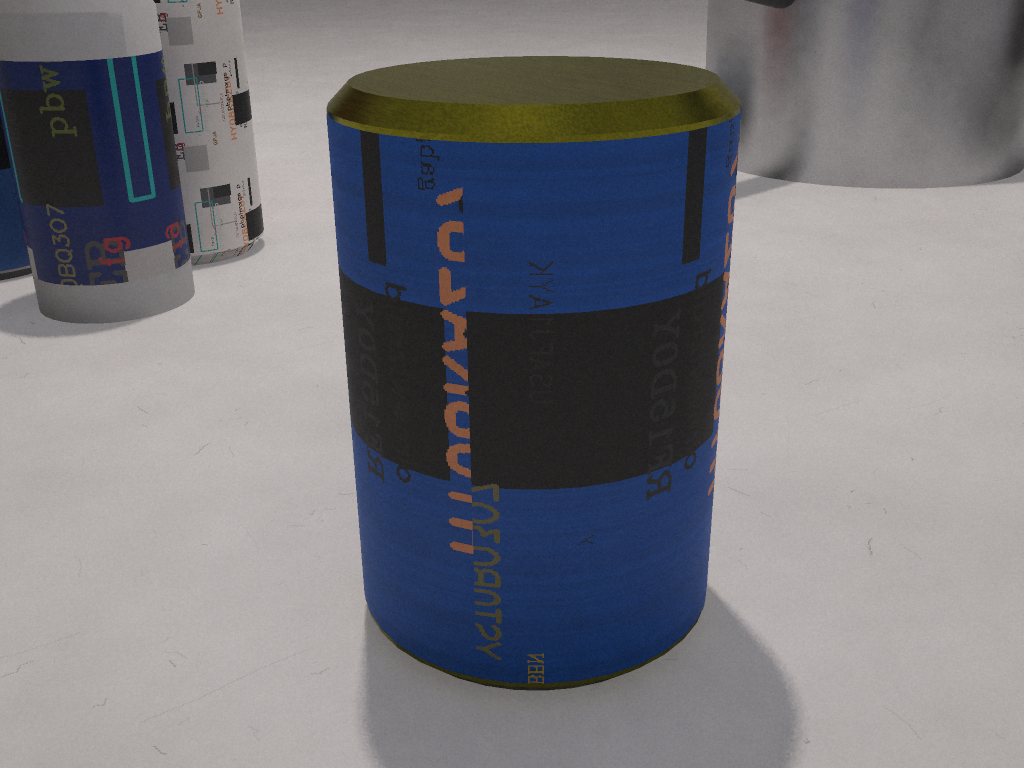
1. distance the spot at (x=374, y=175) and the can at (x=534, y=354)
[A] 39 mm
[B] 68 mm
[A]
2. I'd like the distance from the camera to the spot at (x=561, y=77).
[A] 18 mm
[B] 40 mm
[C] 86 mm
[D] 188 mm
[D]
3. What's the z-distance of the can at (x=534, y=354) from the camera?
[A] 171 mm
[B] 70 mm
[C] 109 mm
[A]
